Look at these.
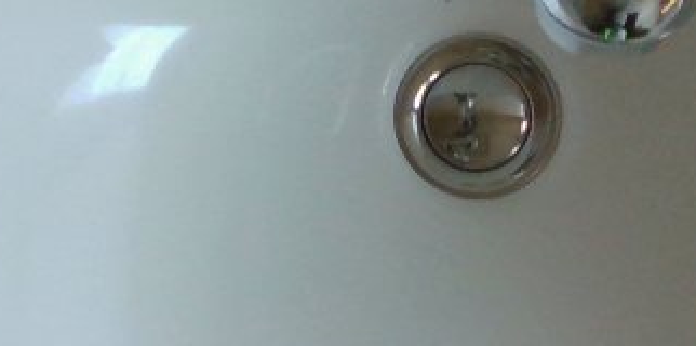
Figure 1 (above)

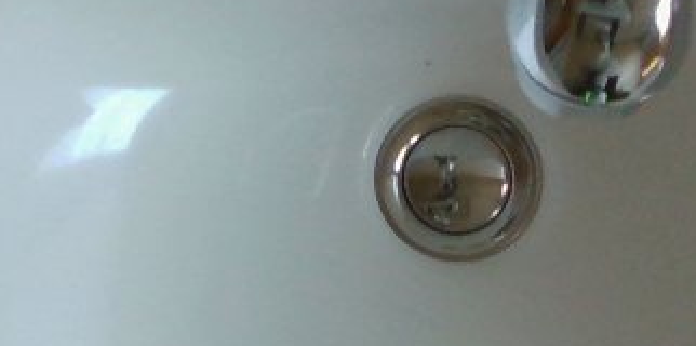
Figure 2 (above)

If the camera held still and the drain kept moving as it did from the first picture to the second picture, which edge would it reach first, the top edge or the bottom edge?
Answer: the bottom edge
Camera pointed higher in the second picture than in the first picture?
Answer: yes
